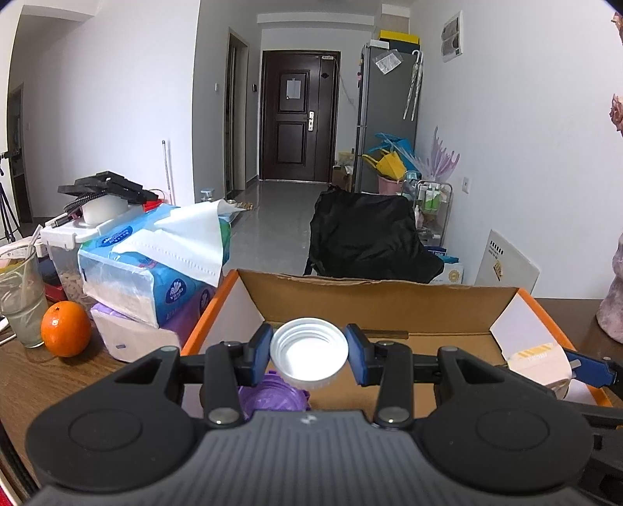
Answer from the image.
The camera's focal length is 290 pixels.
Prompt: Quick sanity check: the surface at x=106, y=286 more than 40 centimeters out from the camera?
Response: No.

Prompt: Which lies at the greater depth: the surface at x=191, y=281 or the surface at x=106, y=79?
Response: The surface at x=106, y=79.

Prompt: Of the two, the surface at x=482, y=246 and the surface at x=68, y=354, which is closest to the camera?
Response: The surface at x=68, y=354.

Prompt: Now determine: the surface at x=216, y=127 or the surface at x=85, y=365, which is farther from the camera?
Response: The surface at x=216, y=127.

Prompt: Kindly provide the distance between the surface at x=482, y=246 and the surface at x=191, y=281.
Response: Roughly 147 centimeters.

